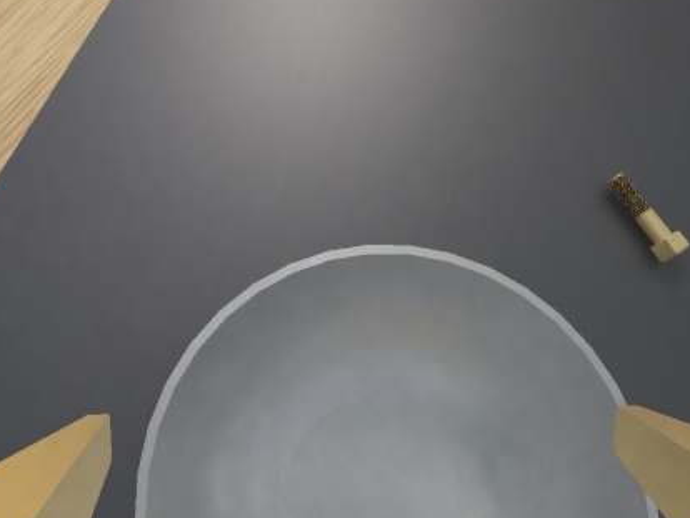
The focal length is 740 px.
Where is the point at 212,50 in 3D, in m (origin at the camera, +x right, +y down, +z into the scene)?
(-0.058, -0.091, 0.317)

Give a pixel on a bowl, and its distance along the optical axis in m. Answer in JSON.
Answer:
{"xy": [389, 437], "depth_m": 0.280}

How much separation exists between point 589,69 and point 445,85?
0.220ft

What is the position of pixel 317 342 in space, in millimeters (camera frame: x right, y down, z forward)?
(-10, 30, 272)

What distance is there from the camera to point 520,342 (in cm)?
26.4

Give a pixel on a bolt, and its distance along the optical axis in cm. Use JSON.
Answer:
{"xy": [650, 222], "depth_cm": 31.2}

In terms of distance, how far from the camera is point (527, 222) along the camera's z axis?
0.315 metres

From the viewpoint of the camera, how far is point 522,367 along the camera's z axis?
26.8 centimetres

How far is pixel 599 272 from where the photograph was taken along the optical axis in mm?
314

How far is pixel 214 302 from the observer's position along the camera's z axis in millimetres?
288

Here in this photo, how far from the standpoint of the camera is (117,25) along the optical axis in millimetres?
314

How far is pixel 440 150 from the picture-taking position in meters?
0.319

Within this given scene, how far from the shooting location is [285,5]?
32.8cm
